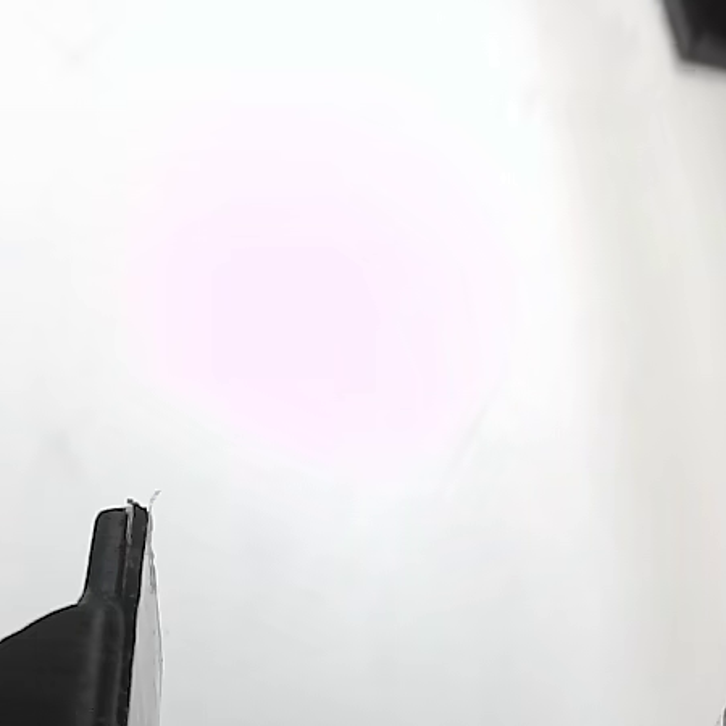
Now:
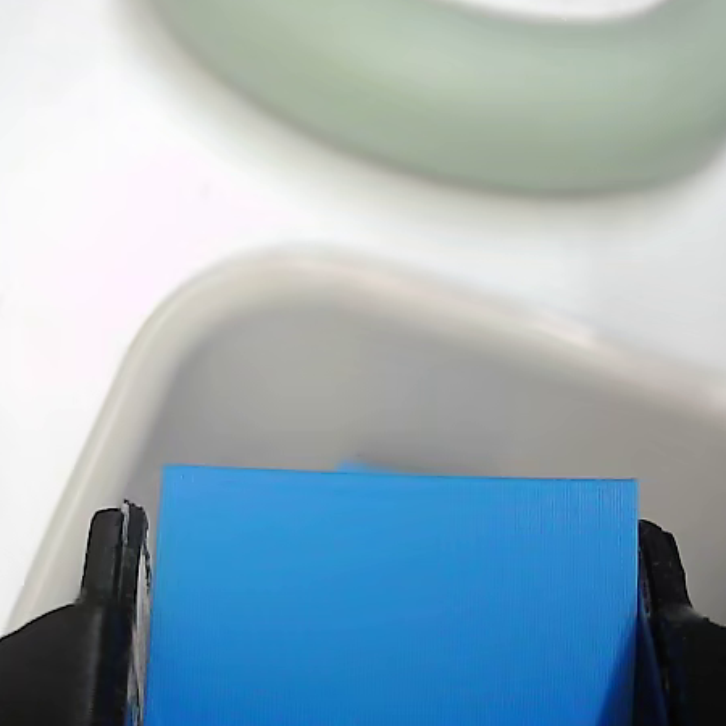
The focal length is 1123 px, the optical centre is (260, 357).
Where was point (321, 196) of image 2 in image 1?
out of view
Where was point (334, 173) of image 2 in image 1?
out of view
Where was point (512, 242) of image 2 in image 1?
out of view
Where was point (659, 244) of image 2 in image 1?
out of view
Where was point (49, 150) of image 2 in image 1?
out of view
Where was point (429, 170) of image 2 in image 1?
out of view
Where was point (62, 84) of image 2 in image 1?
out of view
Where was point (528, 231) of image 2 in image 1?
out of view
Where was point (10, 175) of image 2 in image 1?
out of view
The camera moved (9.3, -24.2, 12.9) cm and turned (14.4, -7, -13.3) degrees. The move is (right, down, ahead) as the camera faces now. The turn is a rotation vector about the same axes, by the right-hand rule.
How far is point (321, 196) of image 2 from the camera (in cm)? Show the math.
In image 1: out of view, so can't triangulate
Estimated depth ≈ 35.8 cm
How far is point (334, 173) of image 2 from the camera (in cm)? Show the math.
In image 1: out of view, so can't triangulate
Estimated depth ≈ 36.1 cm
